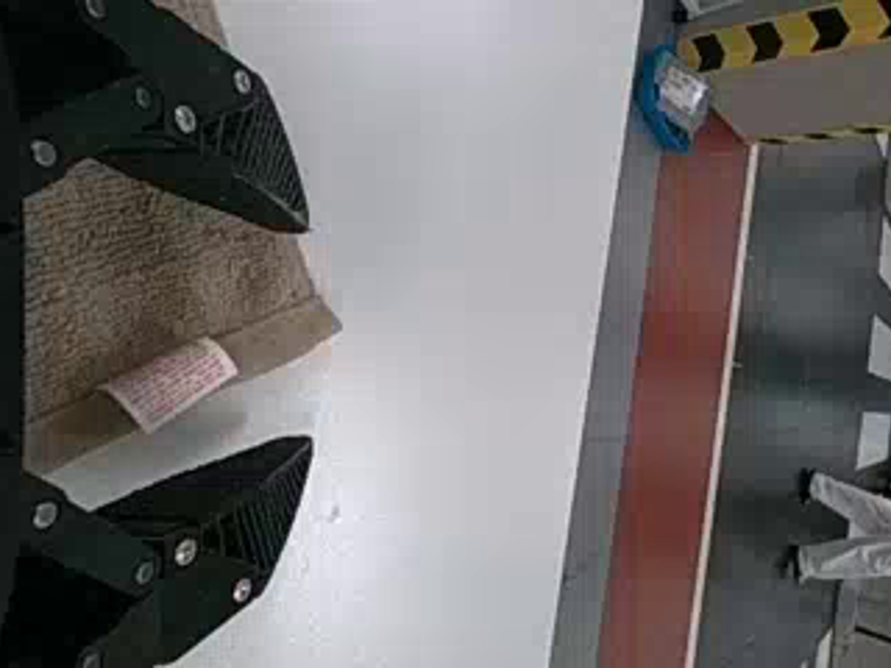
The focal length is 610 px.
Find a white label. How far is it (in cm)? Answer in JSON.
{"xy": [171, 382], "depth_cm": 17.9}
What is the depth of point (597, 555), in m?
1.983
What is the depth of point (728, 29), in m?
1.971
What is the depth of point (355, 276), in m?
0.228
